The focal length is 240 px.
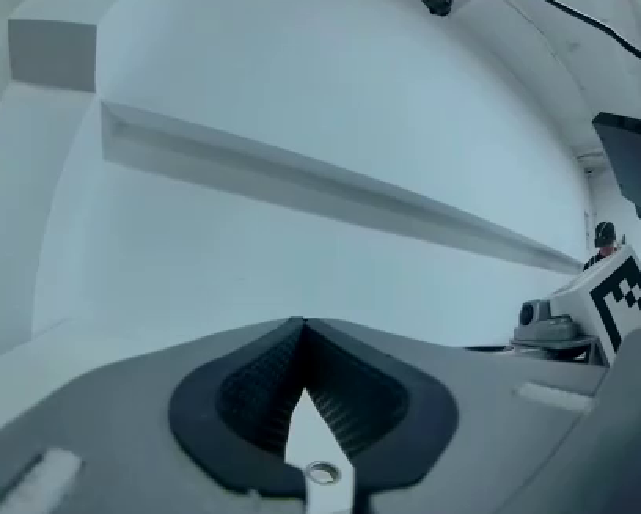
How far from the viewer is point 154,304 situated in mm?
673

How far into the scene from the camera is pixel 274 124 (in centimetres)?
64.2

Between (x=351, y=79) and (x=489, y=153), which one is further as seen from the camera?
(x=489, y=153)

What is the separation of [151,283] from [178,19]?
36.16 inches

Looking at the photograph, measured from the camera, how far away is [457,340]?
125.3 centimetres

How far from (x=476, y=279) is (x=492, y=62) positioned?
175.0cm

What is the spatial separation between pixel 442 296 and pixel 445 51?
4.750ft

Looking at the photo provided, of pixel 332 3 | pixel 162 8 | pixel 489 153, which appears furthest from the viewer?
pixel 489 153

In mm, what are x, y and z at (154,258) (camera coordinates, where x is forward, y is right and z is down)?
(666, -529, 25)

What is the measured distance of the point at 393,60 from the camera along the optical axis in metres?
0.85

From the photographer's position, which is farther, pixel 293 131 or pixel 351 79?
pixel 351 79

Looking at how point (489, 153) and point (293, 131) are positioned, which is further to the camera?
point (489, 153)

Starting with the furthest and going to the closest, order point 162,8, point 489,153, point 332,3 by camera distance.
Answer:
point 489,153, point 332,3, point 162,8

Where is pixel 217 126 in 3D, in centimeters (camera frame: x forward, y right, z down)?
(57.4, -29.7, -37.0)

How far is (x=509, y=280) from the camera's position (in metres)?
1.50

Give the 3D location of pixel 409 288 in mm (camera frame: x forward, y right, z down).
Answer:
(1083, 404, 151)

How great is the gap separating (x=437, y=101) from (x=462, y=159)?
1.041ft

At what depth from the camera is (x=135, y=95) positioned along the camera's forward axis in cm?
46.1

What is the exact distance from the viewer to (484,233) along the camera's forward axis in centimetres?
131.7

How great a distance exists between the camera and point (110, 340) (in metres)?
0.59

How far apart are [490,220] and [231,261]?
49.88 inches

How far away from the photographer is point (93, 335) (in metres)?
0.56

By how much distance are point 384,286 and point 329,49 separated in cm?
100.7
